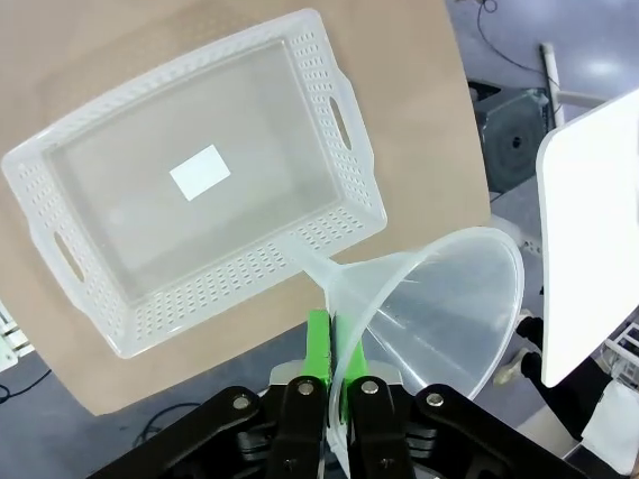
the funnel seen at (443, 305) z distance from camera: 18 centimeters.
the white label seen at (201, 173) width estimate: 4 centimeters.
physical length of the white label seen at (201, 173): 5 centimeters.
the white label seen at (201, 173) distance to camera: 39 centimeters.
